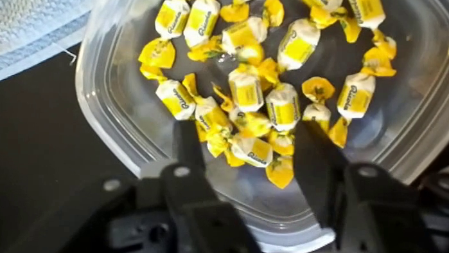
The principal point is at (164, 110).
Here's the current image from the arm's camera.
How is the yellow-and-white candy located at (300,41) positioned relative to the camera? Give its x, y, z in cm, where the axes are x right, y down, z forward. [7.1, -3.6, 24.7]
